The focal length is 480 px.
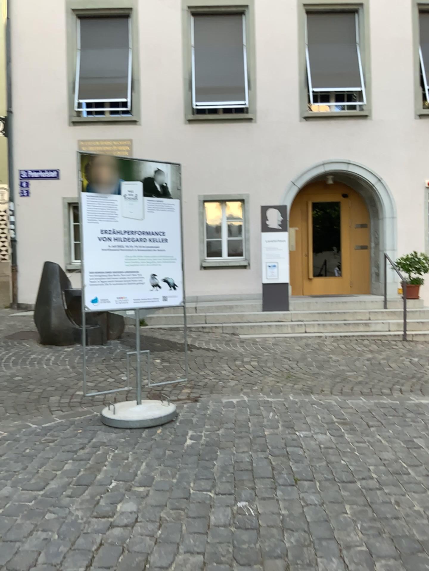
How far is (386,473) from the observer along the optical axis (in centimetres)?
299

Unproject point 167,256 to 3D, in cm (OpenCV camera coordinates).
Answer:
(-41, -20, 425)

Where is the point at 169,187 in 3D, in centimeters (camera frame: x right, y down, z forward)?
(-39, -82, 424)

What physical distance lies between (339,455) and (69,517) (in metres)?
1.80

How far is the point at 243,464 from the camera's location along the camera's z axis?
3.09 meters

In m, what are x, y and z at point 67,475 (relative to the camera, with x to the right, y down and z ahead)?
(-0.89, 1.19, 2.89)

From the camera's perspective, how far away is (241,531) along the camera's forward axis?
2.29 metres

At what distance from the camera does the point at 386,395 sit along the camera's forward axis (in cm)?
490

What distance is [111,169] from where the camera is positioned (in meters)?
4.02

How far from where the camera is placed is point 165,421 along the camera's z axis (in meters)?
3.95

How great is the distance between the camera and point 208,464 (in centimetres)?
309

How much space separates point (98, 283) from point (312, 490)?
2.27 m

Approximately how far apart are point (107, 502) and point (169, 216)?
2440 millimetres

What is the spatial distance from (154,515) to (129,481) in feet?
1.41

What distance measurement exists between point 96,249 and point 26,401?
1657 mm

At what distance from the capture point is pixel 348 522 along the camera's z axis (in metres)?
2.38

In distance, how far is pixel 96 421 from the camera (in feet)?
12.7
